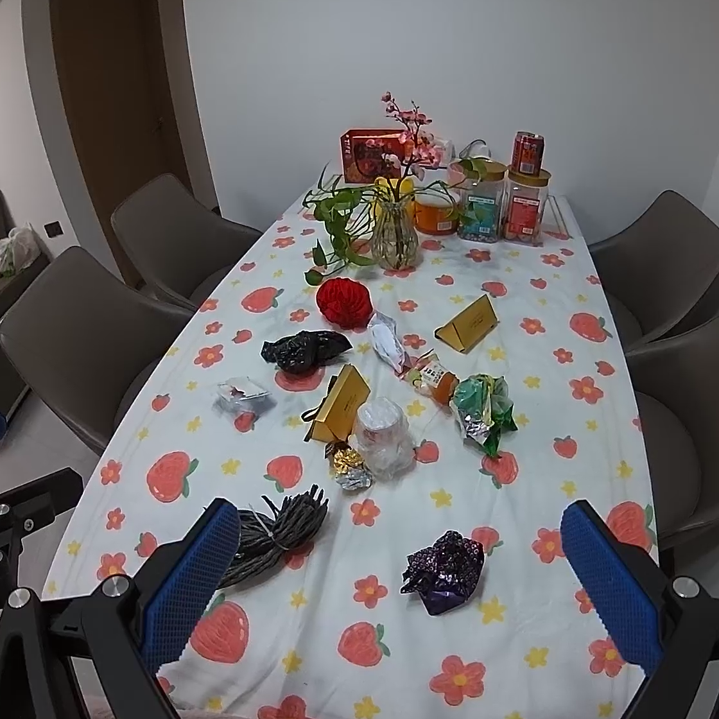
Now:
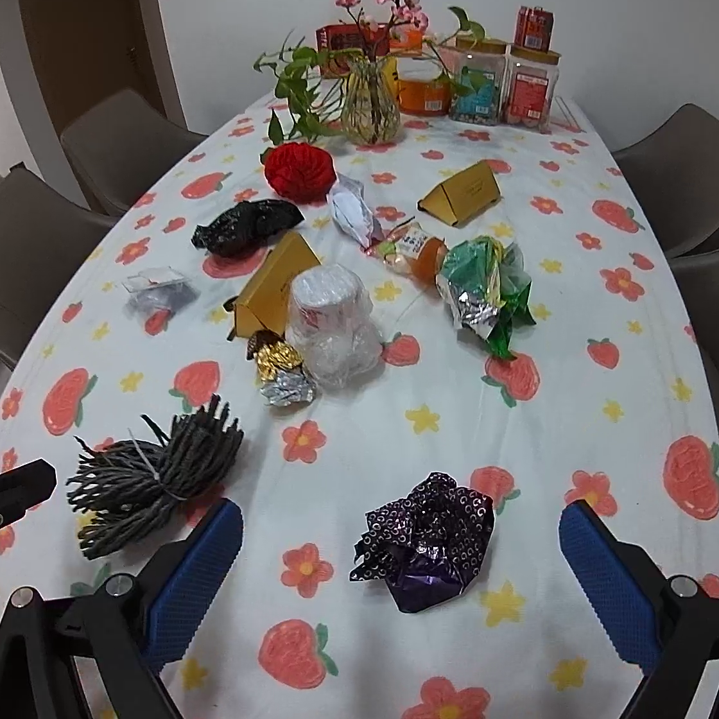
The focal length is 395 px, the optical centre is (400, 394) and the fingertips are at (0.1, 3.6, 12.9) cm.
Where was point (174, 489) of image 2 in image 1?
[284, 543]
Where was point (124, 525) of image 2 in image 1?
[245, 566]
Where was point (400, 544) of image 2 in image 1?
[430, 571]
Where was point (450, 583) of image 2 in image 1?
[459, 596]
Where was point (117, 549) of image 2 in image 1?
[237, 582]
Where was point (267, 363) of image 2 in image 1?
[341, 462]
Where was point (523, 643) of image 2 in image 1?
[506, 635]
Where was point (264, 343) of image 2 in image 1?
[338, 449]
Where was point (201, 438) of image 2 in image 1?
[310, 512]
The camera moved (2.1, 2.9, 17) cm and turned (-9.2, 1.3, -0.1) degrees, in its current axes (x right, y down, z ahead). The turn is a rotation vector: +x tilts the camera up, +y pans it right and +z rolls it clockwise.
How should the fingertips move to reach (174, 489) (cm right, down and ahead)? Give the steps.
Same point in image 1: (284, 543)
Lens distortion: too large to triangulate
Depth by eye ≈ 22.8 cm
Right of the camera ≈ -15.1 cm
Down from the camera ≈ 6.4 cm
Offset = (right, down, depth) - fingertips = (-15.1, 6.4, 22.8) - (0.1, 3.6, 12.9) = (-15.2, 2.8, 9.9) cm
If I closed now, would that point be between the fingertips? no
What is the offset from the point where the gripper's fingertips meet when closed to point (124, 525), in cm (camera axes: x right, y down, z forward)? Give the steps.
Same point in image 1: (245, 566)
Lens distortion: too large to triangulate
Depth by eye ≈ 21.6 cm
Right of the camera ≈ -19.4 cm
Down from the camera ≈ 9.2 cm
Offset = (right, down, depth) - fingertips = (-19.4, 9.2, 21.6) - (0.1, 3.6, 12.9) = (-19.5, 5.6, 8.7) cm
If I closed now, would that point be between the fingertips? no
